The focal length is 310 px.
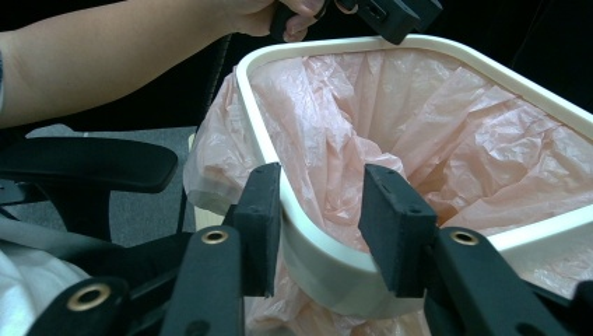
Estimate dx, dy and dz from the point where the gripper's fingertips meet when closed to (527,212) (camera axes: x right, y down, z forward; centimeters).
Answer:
(12.1, 1.8, 5.7)

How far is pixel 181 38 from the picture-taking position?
0.32 m

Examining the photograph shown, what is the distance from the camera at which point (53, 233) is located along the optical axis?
38.3cm

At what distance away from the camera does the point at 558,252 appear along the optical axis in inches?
4.20

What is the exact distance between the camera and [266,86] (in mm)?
188

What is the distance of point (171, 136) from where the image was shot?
1.51 meters

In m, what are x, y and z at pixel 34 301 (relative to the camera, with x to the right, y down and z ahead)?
(-0.246, 0.126, 0.284)

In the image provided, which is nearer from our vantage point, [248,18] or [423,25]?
[423,25]

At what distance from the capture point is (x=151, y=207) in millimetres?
1243

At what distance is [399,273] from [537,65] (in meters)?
1.81

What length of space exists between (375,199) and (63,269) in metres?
0.41

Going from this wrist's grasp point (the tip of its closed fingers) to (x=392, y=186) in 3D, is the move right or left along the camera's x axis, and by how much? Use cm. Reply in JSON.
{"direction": "right", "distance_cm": 1.8}

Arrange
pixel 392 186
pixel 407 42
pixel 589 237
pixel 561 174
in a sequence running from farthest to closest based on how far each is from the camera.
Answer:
pixel 407 42 → pixel 561 174 → pixel 589 237 → pixel 392 186

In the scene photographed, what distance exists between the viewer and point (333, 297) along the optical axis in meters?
0.09

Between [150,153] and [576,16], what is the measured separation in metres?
1.69

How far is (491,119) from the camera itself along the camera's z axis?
7.44 inches

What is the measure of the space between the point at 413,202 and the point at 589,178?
0.14 meters

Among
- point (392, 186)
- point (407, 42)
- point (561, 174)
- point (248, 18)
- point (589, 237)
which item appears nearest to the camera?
point (392, 186)

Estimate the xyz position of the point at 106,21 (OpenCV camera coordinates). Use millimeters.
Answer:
(-191, -148, 305)

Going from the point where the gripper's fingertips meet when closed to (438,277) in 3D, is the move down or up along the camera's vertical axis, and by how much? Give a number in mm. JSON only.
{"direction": "down", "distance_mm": 18}

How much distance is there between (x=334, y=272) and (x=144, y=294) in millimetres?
46

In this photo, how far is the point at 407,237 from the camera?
70 millimetres

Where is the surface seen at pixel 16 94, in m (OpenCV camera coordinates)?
(-0.296, -0.077, 0.319)

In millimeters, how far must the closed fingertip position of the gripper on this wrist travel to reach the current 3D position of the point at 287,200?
21

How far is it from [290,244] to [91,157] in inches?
18.33

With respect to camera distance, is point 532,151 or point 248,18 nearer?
point 532,151

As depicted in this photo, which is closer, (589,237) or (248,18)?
(589,237)
